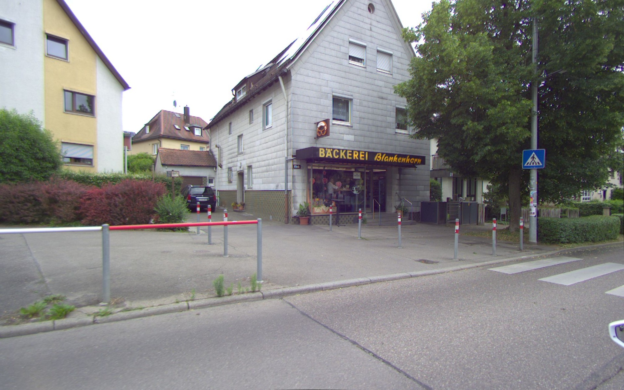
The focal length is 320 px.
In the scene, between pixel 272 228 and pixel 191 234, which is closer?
pixel 191 234

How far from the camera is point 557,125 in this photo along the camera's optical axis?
10789mm

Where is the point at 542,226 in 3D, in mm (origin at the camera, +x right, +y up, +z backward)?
(7718, -934, -10845)

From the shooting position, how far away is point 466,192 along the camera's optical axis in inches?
847

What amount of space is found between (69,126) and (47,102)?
1457 millimetres

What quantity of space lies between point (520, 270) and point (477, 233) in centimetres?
563

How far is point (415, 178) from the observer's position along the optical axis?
1772 centimetres

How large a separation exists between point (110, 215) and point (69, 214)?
4.08 ft

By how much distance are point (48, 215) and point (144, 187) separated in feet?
11.1

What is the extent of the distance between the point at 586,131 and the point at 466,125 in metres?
6.26

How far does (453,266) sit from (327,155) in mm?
7975

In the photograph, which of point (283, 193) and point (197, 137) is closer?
point (283, 193)

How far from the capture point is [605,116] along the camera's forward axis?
1015 centimetres

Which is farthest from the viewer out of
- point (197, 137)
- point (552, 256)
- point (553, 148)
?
point (197, 137)

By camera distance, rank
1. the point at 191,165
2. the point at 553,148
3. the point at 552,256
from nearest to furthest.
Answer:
the point at 552,256 → the point at 553,148 → the point at 191,165

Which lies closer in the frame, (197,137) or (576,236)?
(576,236)

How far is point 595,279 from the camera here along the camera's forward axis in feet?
20.4

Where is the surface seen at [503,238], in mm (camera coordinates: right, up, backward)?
(6653, -1372, -11227)

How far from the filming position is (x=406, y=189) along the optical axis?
56.8 ft

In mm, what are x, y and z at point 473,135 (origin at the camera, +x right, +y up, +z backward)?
(5306, 2000, -10679)

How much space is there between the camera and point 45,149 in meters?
11.0

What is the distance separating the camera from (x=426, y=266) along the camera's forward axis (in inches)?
265

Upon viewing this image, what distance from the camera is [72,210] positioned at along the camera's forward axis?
10.2 meters
